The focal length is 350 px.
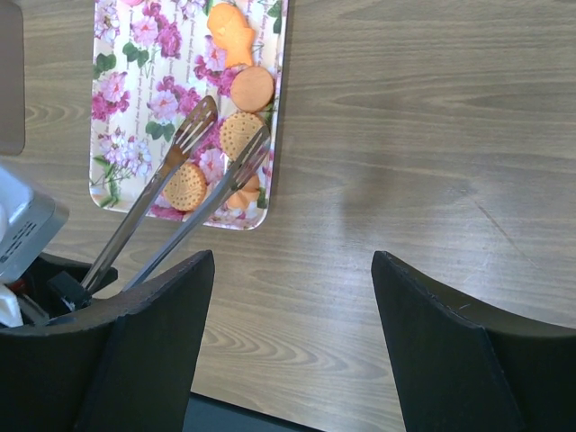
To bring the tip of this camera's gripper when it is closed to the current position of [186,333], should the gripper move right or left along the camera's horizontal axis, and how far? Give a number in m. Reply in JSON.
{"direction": "left", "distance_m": 0.033}

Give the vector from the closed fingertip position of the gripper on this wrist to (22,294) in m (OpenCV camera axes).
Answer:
(-0.131, 0.021, 0.021)

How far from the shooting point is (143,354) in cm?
8.3

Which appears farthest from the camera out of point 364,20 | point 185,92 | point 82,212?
point 82,212

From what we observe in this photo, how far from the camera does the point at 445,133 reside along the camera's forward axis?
0.939 feet

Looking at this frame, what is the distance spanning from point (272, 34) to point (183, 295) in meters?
0.284

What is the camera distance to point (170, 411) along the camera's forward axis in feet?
0.328

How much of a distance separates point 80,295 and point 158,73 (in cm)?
26.3

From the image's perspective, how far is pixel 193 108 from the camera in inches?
13.52

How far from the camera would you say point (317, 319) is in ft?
1.100

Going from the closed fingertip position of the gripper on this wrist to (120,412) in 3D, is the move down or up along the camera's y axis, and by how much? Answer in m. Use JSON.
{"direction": "down", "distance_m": 0.025}

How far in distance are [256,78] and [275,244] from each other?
0.154 metres

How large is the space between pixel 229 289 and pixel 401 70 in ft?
0.853

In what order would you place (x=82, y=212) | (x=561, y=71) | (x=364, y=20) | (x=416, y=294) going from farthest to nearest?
(x=82, y=212)
(x=364, y=20)
(x=561, y=71)
(x=416, y=294)

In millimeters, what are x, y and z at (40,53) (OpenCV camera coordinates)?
(-299, -196, 413)

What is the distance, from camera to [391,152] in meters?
0.300

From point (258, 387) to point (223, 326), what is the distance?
0.072m

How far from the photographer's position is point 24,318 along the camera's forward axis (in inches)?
6.42

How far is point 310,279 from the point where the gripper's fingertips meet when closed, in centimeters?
18.9

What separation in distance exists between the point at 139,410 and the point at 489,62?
31.6cm

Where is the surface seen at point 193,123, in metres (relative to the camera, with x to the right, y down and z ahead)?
(-0.093, -0.090, 0.333)

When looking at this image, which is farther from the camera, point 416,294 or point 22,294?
point 22,294

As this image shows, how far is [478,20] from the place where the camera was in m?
0.271

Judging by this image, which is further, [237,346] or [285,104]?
[237,346]

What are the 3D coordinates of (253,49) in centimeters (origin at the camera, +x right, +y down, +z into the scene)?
(-3.6, -15.7, 32.5)

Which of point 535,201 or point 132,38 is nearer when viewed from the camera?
point 535,201

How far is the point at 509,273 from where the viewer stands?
281 mm
